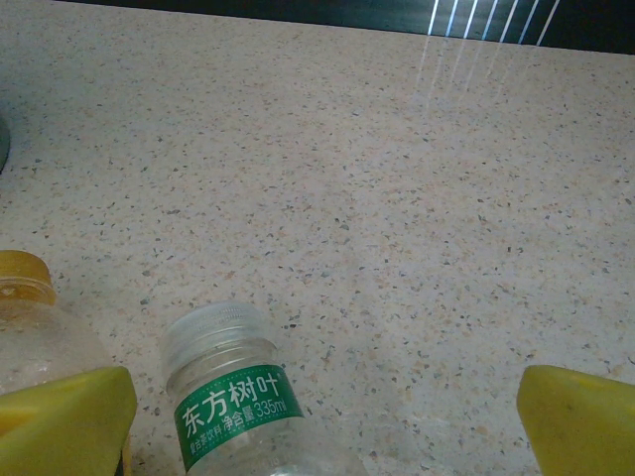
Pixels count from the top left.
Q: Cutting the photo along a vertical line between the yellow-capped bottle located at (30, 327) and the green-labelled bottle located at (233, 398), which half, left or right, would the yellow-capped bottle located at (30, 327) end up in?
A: left
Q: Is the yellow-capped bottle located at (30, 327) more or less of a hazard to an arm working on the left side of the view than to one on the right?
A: more
